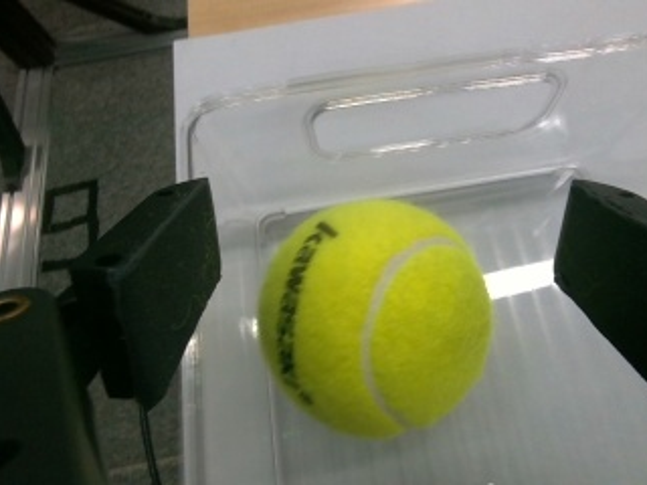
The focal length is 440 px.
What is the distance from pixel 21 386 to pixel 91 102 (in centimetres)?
123.6

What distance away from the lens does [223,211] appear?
0.19 meters

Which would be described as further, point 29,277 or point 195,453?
point 29,277

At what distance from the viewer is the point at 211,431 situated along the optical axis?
0.542ft

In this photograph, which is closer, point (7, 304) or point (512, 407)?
point (7, 304)

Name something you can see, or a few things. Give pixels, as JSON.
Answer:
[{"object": "tennis ball", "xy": [377, 314]}]

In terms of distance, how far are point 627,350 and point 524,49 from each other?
190 millimetres

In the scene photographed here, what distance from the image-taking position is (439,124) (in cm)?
20.5

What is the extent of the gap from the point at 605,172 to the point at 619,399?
0.317 ft

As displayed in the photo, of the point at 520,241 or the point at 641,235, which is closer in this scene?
the point at 641,235

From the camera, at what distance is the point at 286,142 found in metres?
0.16

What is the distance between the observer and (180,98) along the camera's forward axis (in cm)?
23.3

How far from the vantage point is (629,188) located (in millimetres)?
182

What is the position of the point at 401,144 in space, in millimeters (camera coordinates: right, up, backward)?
(37, 46, -203)

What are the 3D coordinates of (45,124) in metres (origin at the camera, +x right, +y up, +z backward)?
(-0.661, 0.283, -1.095)

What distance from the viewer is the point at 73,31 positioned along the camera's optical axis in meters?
1.19

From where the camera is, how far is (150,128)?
3.504 ft
